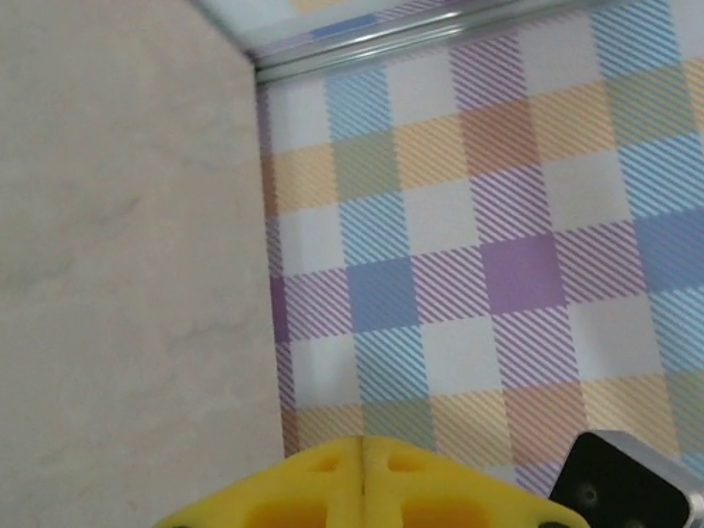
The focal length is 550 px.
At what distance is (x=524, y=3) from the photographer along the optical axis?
681mm

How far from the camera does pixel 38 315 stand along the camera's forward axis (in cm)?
34.3

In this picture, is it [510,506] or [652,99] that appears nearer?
[510,506]

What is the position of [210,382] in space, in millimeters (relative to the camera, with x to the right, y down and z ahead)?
(-132, 110, 515)

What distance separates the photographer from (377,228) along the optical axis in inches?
28.63

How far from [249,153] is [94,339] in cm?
34.8

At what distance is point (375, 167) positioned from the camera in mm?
739

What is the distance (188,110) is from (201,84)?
0.050m

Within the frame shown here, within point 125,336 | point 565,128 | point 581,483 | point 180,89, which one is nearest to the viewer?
point 581,483

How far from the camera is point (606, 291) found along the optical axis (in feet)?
2.071

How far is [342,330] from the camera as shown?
2.370 feet

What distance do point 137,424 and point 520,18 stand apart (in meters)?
0.638

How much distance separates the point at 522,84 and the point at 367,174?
0.747 ft

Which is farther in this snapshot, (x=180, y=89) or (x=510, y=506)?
(x=180, y=89)

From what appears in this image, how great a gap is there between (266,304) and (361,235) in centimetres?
16.2

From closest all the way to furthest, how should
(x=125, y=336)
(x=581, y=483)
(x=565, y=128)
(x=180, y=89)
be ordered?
(x=581, y=483) < (x=125, y=336) < (x=180, y=89) < (x=565, y=128)

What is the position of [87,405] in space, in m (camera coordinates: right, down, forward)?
(-0.176, 0.094, 0.369)

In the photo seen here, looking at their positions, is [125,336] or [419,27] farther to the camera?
[419,27]

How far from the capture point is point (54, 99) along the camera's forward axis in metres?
0.381

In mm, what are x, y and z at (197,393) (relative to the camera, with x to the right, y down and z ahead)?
(-138, 116, 495)

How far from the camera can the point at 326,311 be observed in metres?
0.733

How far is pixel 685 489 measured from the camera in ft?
0.543

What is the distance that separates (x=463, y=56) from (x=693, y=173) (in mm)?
314
